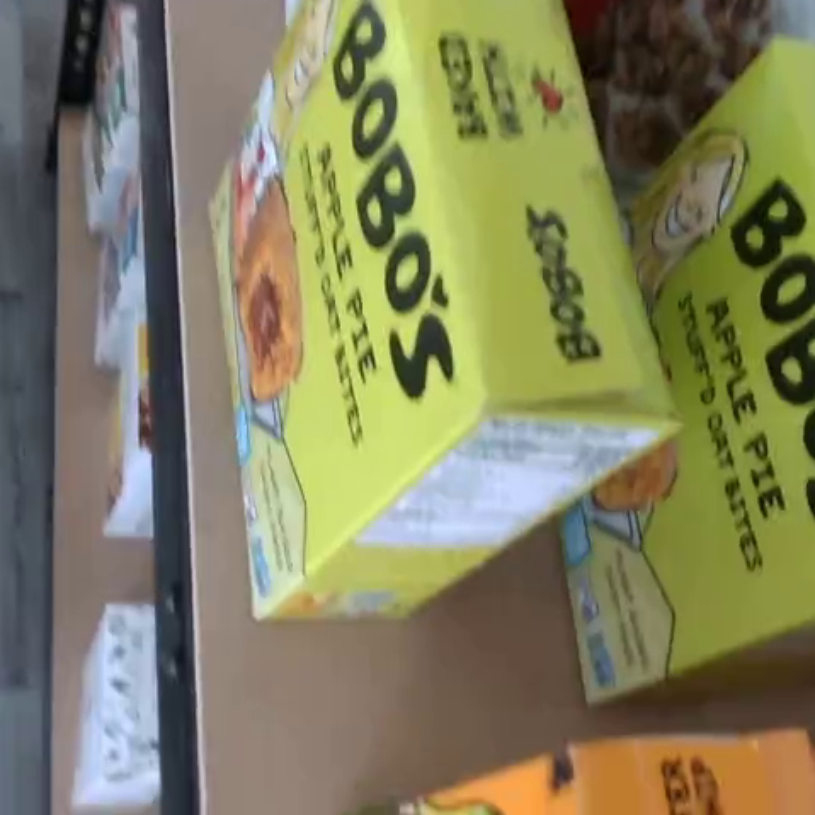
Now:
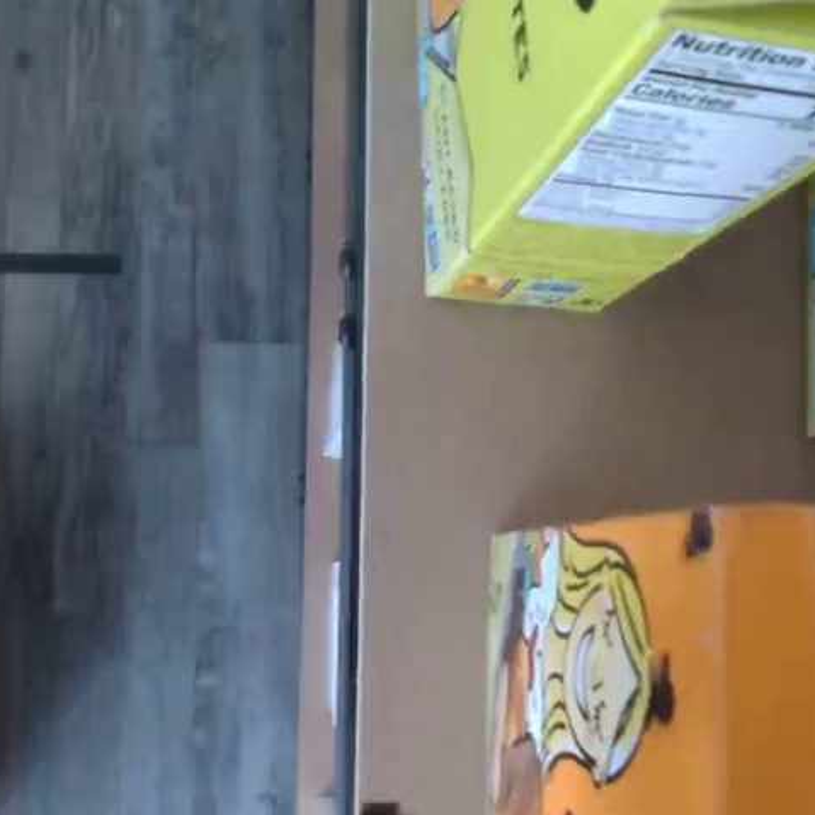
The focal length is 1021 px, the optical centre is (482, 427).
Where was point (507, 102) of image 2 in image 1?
[342, 459]
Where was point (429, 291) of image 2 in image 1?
[259, 614]
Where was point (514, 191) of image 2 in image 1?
[355, 525]
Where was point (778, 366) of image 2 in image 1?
[555, 646]
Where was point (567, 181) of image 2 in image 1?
[397, 515]
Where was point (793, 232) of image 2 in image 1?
[549, 535]
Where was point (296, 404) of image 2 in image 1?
[38, 753]
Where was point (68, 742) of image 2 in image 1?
out of view
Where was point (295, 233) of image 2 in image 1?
[34, 571]
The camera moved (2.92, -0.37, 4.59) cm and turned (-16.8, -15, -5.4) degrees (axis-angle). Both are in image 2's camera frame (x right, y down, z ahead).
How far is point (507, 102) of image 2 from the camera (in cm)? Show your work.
Same point in image 1: (342, 459)
Lens distortion: small
With the camera's turn undone = (342, 459) rotated by (16.8, 15, 5.4) degrees = (624, 151)
Disparity in x = 624 - 507 = 117 px
Pixels from centre = 624 - 482 = 142 px
Depth = (focal length * move right - pixels from centre * move ahead) / disparity = (1021 * 2.92 - 142 * 4.59) / 117 = (2981.32 - 651.78) / 117 = 2329.54 / 117 = 19.9 cm
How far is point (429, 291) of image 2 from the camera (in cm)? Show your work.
Same point in image 1: (259, 614)
Lens distortion: small
With the camera's turn undone = (259, 614) rotated by (16.8, 15, 5.4) degrees = (530, 301)
Disparity in x = 530 - 429 = 101 px
Pixels from centre = 530 - 482 = 48 px
Depth = (focal length * move right - pixels from centre * move ahead) / disparity = (1021 * 2.92 - 48 * 4.59) / 101 = (2981.32 - 220.32) / 101 = 2761 / 101 = 27.3 cm
